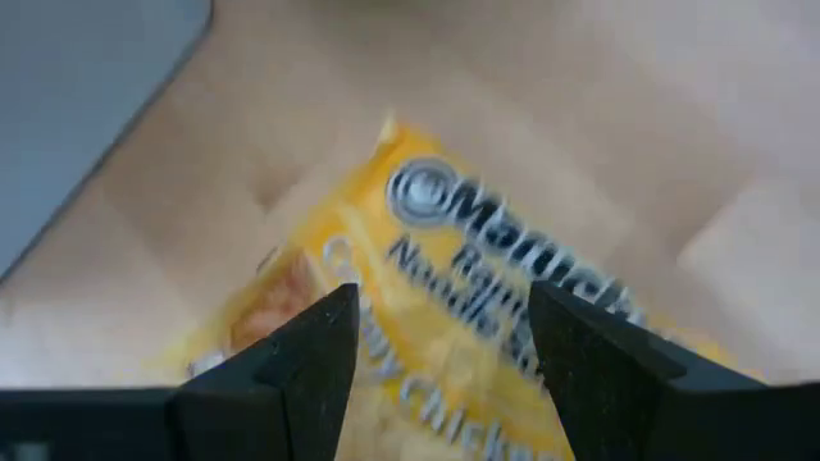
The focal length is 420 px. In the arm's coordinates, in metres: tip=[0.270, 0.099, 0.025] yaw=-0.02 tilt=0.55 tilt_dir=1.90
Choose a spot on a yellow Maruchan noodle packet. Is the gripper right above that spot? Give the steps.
Yellow Maruchan noodle packet: pixel (417, 234)
Where the gripper would land: (460, 299)
Offset right in the picture ≈ -0.015 m
Offset up in the picture ≈ 0.023 m
Picture right, in the arm's axes = (cos(yaw), sin(yaw)) = (cos(-0.02), sin(-0.02)) = (1.000, -0.020)
Picture up, in the arm's axes = (-sin(yaw), cos(yaw)) = (0.020, 1.000)
Move = offset right · picture right + offset up · picture up = -0.015 · (1.000, -0.020) + 0.023 · (0.020, 1.000) = (-0.015, 0.023) m
Goal = tip + move = (0.270, 0.099) + (-0.015, 0.023) = (0.255, 0.122) m
Distance to move = √((-0.015)² + 0.023²) = 0.027 m
Lined up (within 0.02 m)? 0.027 ≥ 0.02, so no
